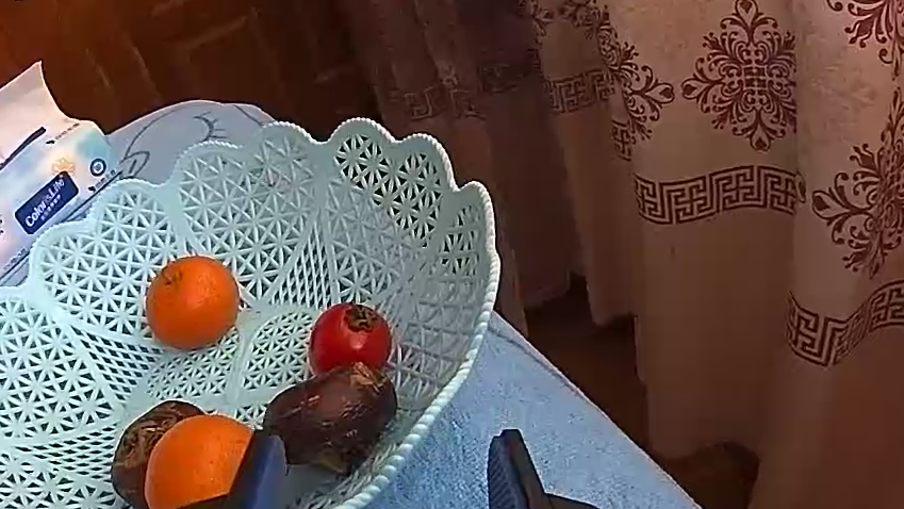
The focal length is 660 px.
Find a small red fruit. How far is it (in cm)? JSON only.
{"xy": [348, 334], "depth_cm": 21.3}
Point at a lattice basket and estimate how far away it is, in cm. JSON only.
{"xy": [59, 363], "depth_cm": 25.5}
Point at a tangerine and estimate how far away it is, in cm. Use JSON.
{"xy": [195, 460], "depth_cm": 16.9}
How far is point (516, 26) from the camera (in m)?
0.840
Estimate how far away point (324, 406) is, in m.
0.180
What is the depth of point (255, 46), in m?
1.230
